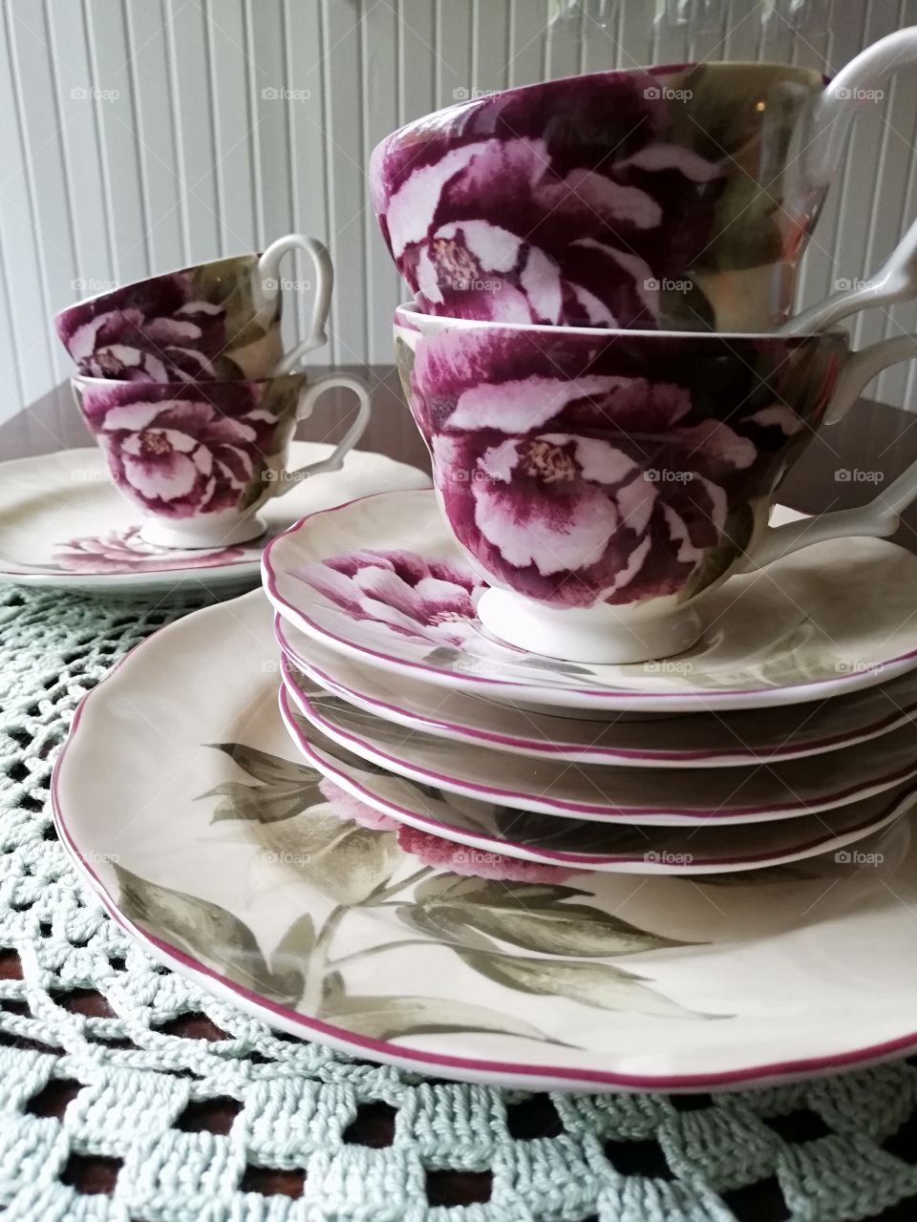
Guess the length of the teacup foot at (589,629). Measure in cm. A rough figure will do. Reply in plain English. -> The longest side of the teacup foot at (589,629) is approximately 5 cm.
Where along the depth axis is the white porcelain cup at (206,449), counting from the camera? Measure in cm. A rough figure will do. Reply in plain English. -> From the lens, the white porcelain cup at (206,449) is about 46 cm away.
which one closer to camera, the teacup foot at (589,629) or the teacup rim at (629,332)? Reply in plain English. -> Between the teacup rim at (629,332) and the teacup foot at (589,629), the nearer to the camera turns out to be the teacup rim.
